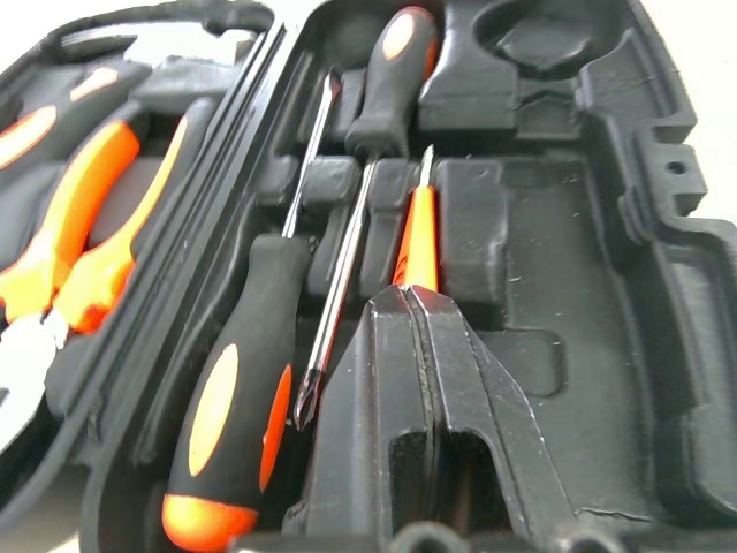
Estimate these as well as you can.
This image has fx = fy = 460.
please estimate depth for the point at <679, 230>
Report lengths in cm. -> I'd estimate 11.5 cm.
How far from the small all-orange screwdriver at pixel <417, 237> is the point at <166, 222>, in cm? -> Estimated: 7.6 cm.
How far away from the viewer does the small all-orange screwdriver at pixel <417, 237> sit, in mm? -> Roughly 128 mm from the viewpoint.
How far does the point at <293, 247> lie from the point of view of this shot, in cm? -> The camera is 13.6 cm from the point at <293, 247>.
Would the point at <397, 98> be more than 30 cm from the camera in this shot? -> No.
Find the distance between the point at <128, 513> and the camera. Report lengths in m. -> Maybe 0.103 m.
